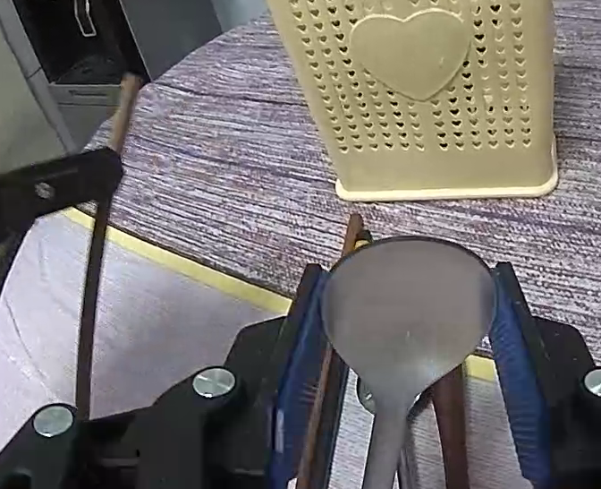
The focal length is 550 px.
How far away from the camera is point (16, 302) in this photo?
36.8 centimetres

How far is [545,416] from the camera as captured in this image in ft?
0.243

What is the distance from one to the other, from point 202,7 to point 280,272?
94.8 cm

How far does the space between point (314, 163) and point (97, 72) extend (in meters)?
0.853

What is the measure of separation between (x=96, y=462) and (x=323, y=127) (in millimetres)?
247

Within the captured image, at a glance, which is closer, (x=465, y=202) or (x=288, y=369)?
(x=288, y=369)

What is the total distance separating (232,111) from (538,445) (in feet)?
1.371

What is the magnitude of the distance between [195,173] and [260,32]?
22.8cm

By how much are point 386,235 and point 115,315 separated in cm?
17.4

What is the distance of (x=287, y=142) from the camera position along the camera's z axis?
39.5 cm

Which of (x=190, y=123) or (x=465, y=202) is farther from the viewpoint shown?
(x=190, y=123)

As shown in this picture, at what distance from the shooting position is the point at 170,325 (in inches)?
12.22

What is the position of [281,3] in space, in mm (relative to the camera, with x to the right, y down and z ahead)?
(-12, -113, 244)

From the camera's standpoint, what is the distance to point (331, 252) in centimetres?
31.1

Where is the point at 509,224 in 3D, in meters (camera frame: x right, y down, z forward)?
(0.111, -0.009, 0.281)

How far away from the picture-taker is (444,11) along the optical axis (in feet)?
0.722

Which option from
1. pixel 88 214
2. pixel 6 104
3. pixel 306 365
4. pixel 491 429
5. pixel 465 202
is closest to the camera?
pixel 306 365

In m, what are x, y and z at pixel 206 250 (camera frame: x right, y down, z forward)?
(-0.059, 0.005, 0.344)

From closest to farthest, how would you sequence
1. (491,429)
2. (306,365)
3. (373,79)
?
(306,365) < (491,429) < (373,79)

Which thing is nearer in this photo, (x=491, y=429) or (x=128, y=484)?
(x=128, y=484)

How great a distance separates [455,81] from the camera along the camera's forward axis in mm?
249

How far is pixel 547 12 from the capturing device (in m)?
0.207

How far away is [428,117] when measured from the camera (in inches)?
10.66
